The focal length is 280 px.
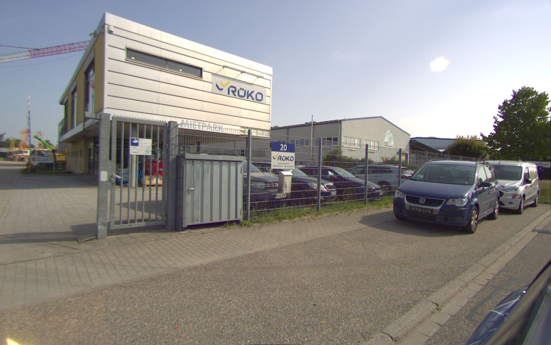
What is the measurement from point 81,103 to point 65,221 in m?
15.7

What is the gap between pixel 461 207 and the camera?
6.34 metres

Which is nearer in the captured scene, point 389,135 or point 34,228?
point 34,228

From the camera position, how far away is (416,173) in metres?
7.93

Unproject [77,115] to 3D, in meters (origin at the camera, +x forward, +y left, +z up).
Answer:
(20.41, 13.92, 3.71)

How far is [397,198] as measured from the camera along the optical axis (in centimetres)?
720

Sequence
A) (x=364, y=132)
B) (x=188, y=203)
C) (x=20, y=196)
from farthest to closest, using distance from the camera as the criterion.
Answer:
(x=364, y=132) → (x=20, y=196) → (x=188, y=203)

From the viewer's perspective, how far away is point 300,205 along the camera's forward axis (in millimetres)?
8469

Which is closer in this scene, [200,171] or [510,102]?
[200,171]

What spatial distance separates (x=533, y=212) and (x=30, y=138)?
34273mm

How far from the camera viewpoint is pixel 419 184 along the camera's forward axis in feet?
23.3

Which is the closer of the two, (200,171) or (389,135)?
(200,171)

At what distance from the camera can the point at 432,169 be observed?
861cm

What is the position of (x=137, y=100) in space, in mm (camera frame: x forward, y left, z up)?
(14101, 6626, 3250)

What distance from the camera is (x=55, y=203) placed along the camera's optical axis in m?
8.99

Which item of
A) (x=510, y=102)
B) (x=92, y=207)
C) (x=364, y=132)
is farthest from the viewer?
(x=364, y=132)

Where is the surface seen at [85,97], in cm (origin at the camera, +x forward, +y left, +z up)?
(1810, 1186, 441)

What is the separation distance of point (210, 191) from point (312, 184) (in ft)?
12.3

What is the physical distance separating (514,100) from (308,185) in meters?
14.3

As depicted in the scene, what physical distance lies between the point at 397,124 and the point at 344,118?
14336mm

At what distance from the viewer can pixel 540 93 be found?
1468 centimetres

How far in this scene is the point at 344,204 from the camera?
936cm

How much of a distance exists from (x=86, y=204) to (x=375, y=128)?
39.7 metres
